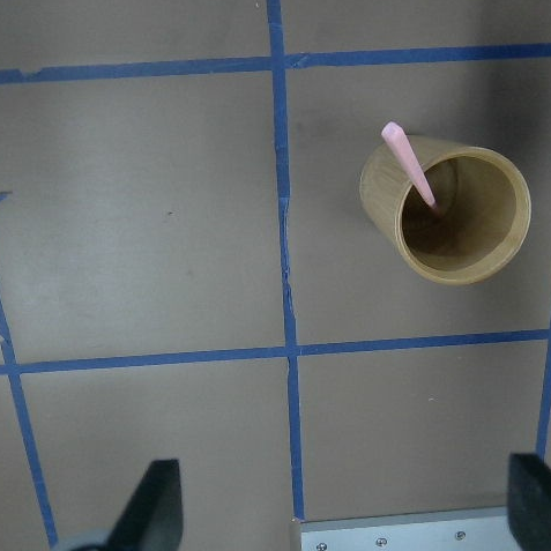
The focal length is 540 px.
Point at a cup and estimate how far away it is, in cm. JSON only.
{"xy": [459, 245], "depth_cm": 37.0}
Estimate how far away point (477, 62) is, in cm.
40.6
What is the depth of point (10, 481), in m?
0.50
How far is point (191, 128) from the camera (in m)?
0.41
